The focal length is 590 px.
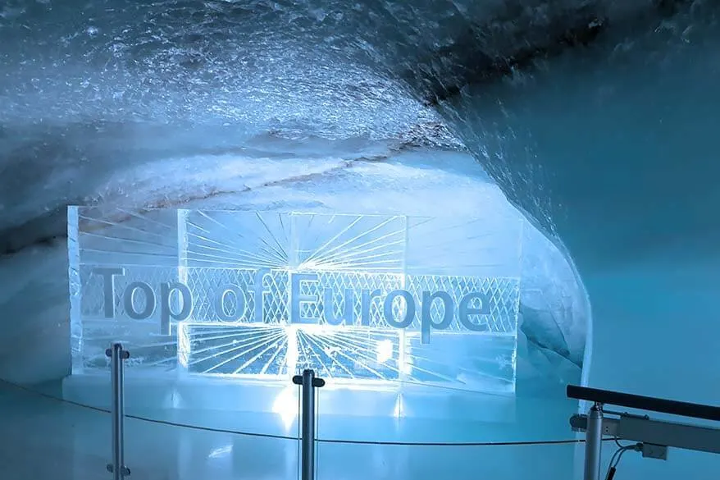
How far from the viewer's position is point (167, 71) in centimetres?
246

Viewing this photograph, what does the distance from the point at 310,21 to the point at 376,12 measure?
0.80ft

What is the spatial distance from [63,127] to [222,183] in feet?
3.38

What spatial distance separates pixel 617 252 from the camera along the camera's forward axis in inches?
91.3

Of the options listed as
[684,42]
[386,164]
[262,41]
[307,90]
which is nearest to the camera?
[684,42]

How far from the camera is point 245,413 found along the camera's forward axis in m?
3.79

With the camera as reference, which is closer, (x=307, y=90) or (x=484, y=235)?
(x=307, y=90)

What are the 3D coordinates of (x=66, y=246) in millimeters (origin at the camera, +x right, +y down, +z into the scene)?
(-2060, 46, 4148)

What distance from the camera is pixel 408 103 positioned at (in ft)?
8.85

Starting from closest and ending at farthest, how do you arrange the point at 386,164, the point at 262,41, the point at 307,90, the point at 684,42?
the point at 684,42, the point at 262,41, the point at 307,90, the point at 386,164

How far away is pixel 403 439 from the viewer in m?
3.46

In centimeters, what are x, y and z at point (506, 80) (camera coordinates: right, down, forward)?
(51, -56, 207)

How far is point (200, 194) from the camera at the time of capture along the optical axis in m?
4.01

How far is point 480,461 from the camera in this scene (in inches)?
118

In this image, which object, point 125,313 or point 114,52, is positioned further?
point 125,313

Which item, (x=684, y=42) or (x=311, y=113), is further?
(x=311, y=113)

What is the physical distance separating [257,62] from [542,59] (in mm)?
1103

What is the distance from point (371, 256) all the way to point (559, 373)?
4.92ft

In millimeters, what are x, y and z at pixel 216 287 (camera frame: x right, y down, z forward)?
(-977, 323, 4008)

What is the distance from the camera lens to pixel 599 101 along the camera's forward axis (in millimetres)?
1895

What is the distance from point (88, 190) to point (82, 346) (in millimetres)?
1104

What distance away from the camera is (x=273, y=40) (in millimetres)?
2119

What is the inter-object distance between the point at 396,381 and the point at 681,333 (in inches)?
81.3
